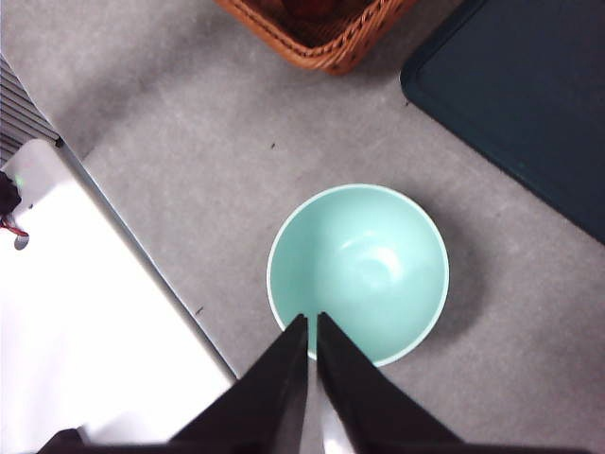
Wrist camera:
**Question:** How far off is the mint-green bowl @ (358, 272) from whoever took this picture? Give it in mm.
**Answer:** roughly 333 millimeters

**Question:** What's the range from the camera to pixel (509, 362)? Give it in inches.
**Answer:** roughly 11.2 inches

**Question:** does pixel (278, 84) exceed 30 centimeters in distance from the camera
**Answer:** yes

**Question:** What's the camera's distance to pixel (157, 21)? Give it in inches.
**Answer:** roughly 18.8 inches

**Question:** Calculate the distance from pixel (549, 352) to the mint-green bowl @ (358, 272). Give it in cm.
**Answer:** roughly 13.7 centimeters

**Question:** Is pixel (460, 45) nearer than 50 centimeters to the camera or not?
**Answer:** yes

